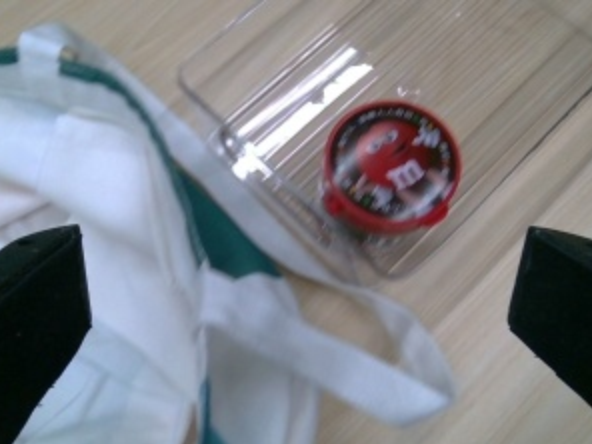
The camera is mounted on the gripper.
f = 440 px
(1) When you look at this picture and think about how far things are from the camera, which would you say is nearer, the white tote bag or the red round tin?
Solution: the red round tin
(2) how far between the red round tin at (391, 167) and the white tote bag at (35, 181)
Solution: 20.0 cm
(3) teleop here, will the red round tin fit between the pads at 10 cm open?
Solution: yes
